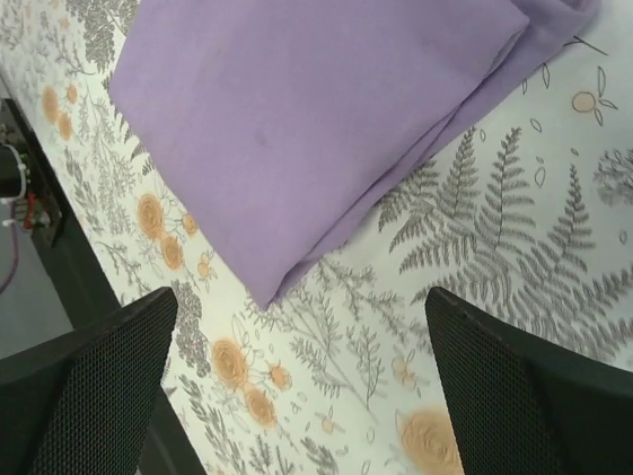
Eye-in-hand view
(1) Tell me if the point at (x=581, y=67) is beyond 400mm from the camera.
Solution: No
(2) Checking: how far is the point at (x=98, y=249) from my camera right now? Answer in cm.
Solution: The point at (x=98, y=249) sits about 45.8cm away.
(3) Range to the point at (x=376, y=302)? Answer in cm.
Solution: Estimated at 25.8cm.
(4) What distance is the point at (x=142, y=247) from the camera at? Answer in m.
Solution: 0.403m or so.
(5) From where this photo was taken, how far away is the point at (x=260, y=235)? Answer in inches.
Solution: Approximately 11.3in.
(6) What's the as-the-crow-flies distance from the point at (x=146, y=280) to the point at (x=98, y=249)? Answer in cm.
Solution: ~9.0cm
